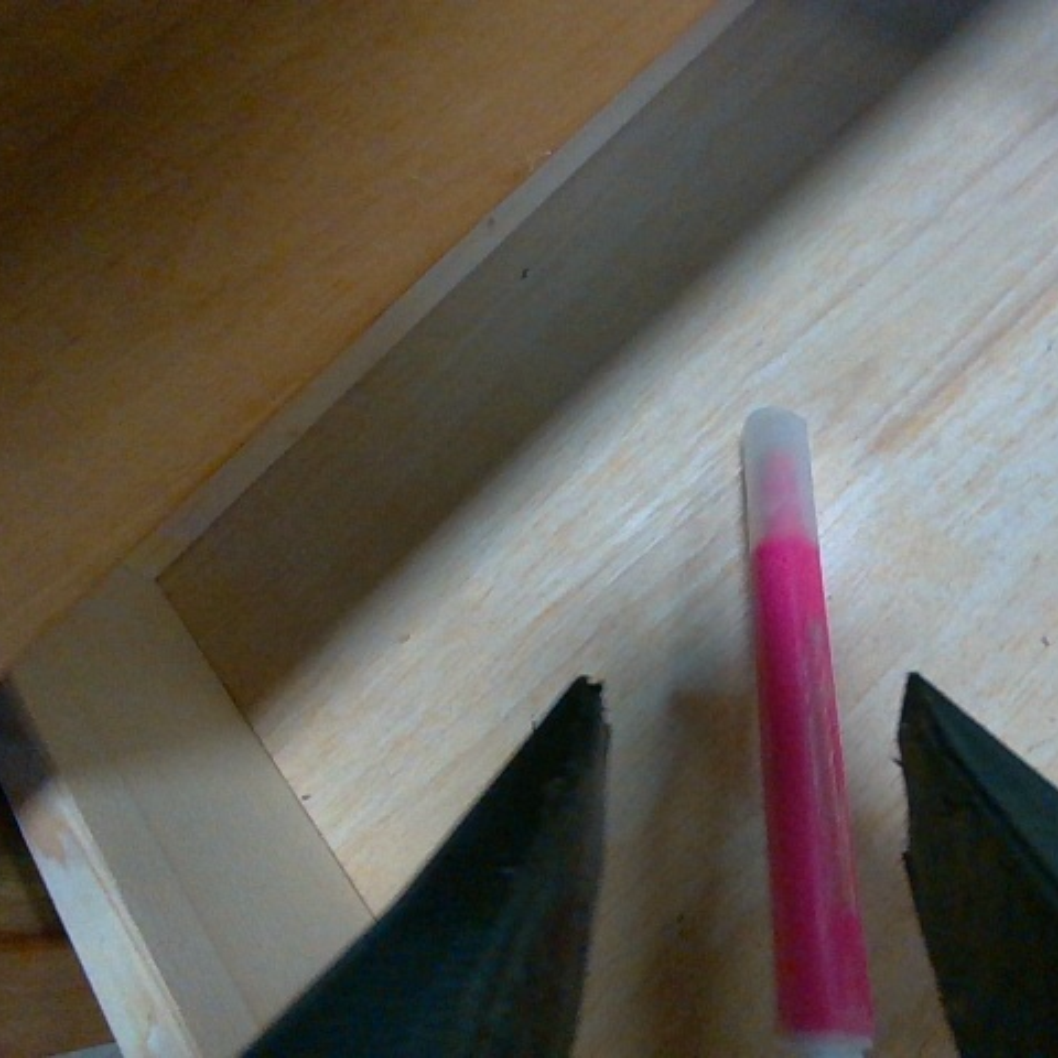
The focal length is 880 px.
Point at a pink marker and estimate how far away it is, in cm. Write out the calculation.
Location: (803, 836)
Edge pixels: (762, 736), (841, 731)
Size in the image = sqrt((841 - 762)^2 + (736 - 731)^2) = 79 px
Physical size ≈ 1.5 cm
Distance from the camera = focal length * physical size / size in the image = 880 * 1.5 / 79 = 16.7 cm
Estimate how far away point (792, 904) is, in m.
0.157
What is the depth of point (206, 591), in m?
0.233
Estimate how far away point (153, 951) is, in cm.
13.7
